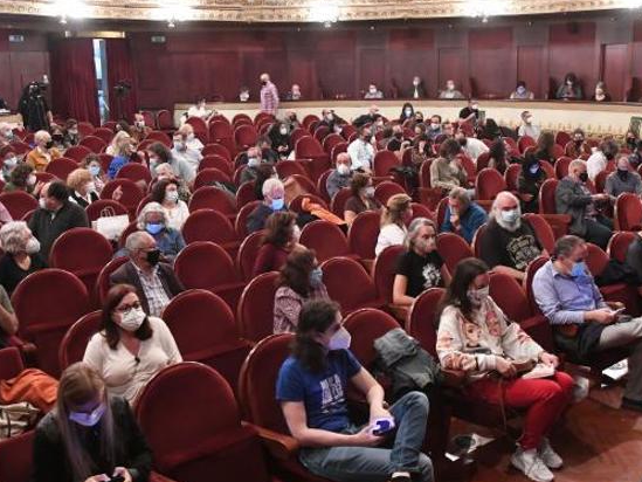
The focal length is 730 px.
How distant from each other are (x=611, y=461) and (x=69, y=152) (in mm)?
8350

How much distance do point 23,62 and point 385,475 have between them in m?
15.8

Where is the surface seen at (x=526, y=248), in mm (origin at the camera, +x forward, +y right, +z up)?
(5526, 1563, -58)

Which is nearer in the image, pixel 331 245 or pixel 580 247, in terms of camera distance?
pixel 580 247

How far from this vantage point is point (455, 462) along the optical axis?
3964mm

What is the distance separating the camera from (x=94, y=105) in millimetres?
17983

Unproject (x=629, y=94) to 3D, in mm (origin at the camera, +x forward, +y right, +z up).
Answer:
(15790, 6746, 3205)

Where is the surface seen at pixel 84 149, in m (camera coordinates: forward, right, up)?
(10.40, -3.33, 1.30)

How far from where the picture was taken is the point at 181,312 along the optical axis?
4133mm

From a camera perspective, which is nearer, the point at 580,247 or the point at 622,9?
the point at 580,247

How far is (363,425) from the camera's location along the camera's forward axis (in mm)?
3537

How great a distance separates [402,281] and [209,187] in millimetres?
3193

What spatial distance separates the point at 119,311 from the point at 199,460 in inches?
32.2

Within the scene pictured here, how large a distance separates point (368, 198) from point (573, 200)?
202cm

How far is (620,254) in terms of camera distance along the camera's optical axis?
5761 millimetres

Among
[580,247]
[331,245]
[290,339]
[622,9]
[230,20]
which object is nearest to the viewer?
[290,339]

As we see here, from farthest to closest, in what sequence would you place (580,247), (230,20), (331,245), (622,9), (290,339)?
(230,20)
(622,9)
(331,245)
(580,247)
(290,339)

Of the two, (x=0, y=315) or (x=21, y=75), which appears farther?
(x=21, y=75)

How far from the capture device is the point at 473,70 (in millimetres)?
18757

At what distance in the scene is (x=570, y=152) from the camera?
11.9 metres

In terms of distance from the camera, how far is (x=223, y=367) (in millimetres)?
4184

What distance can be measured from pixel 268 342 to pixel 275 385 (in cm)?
21

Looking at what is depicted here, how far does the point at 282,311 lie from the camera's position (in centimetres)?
418
